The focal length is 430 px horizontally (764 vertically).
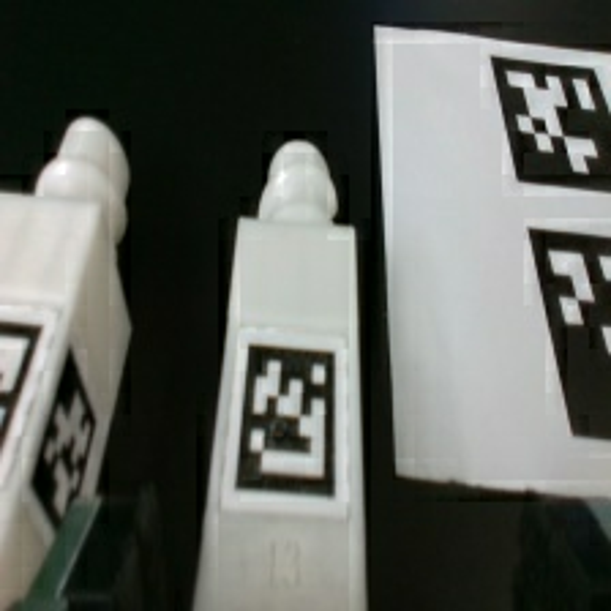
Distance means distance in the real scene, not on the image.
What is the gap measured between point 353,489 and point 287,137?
0.106m

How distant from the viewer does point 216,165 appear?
0.545ft

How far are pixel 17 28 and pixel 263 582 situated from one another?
0.197 meters

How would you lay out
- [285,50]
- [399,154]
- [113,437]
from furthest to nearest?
1. [285,50]
2. [399,154]
3. [113,437]

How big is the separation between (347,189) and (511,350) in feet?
0.213

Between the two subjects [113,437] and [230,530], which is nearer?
[230,530]

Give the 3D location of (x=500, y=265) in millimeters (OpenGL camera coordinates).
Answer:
(67, 7, -152)

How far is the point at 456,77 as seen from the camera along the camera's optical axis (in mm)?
193

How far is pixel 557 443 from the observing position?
4.98 inches

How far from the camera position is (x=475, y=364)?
13.6cm

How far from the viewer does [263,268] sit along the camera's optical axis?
0.353 feet

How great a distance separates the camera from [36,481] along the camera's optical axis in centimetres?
9.0

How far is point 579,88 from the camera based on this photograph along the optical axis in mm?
194

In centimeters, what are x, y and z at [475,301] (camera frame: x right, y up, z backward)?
(5.6, 0.0, -14.5)

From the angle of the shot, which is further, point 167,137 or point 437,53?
point 437,53

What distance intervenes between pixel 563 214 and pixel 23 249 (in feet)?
0.577

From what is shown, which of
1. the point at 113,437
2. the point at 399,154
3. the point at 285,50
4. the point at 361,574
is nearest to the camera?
the point at 361,574

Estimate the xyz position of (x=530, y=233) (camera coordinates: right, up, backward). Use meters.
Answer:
(0.081, 0.014, -0.158)

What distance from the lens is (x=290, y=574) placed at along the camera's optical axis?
80 millimetres

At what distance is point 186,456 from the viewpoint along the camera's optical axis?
0.395 feet

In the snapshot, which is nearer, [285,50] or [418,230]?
[418,230]

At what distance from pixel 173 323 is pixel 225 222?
0.097ft

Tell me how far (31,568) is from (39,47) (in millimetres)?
152
